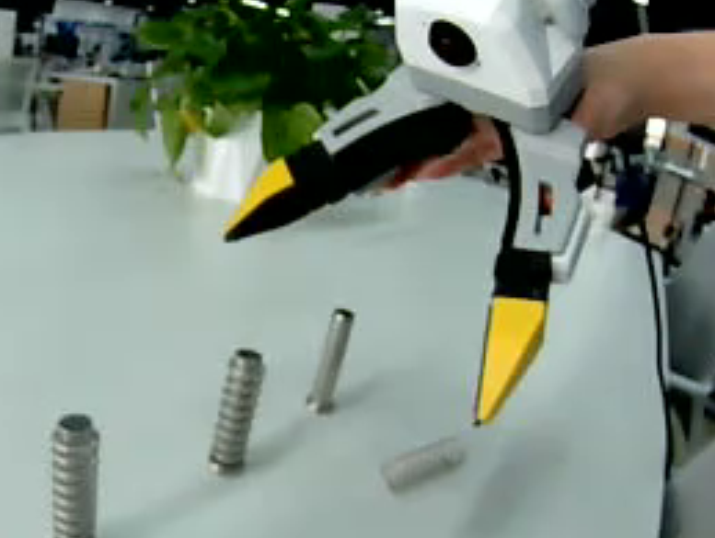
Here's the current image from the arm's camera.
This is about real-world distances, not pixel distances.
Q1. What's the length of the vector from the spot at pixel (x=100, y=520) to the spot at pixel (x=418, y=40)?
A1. My estimate is 23.7 cm.

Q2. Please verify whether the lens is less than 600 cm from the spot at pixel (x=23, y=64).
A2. yep

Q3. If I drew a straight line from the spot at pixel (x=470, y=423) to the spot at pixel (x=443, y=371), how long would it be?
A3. Around 6.6 cm, point to point.

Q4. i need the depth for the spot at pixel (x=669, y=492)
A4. The depth is 33.7 cm.

